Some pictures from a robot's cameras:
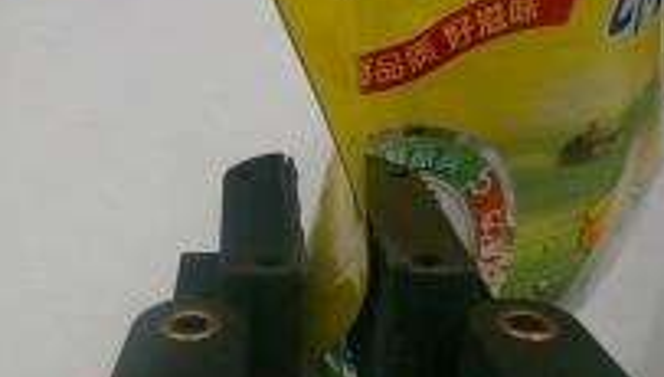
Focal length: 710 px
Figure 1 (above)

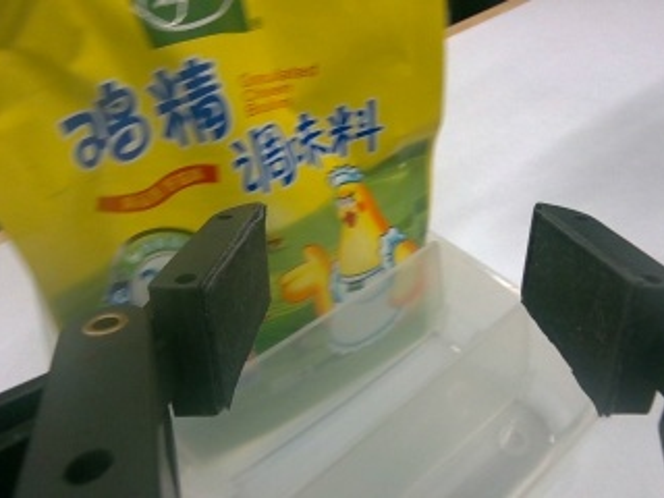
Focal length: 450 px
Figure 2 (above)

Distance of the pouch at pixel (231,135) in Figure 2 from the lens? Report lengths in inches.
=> Close to 5.8 inches.
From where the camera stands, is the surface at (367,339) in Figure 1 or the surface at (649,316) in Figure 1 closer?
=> I'd say the surface at (367,339) in Figure 1.
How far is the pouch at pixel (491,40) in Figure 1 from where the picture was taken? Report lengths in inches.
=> Approximately 4.2 inches.
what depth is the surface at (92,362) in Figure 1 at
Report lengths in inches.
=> Around 9.9 inches.
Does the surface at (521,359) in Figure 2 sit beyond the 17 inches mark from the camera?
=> no
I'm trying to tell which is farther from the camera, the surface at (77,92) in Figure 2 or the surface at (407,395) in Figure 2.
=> The surface at (407,395) in Figure 2 is farther.
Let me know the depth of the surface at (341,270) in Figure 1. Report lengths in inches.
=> 3.6 inches.
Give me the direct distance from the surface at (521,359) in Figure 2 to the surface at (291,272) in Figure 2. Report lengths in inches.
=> ~4.3 inches
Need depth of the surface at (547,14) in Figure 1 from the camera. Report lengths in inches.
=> 4.2 inches.
